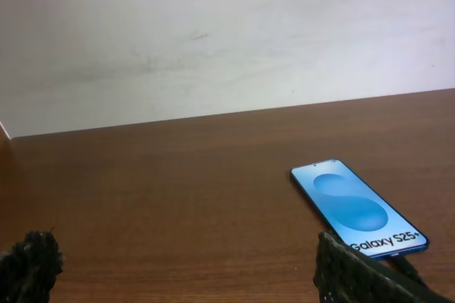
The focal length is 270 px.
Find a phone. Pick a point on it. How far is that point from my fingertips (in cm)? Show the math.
Where the fingertips would meet: at (189, 248), depth ~ 9.5 cm
Phone: at (371, 226), depth ~ 28.4 cm
Forward = object depth - fingertip depth = 28.4 - 9.5 = 18.9 cm
Right of the fingertips ~ 18.8 cm
Down from the fingertips ~ 4.5 cm
Distance = sqrt(forward**2 + right**2 + down**2) = sqrt(18.9**2 + 18.8**2 + 4.5**2) = 27.0 cm
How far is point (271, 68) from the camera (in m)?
0.56
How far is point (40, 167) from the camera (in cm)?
53.6
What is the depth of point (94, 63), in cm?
59.2
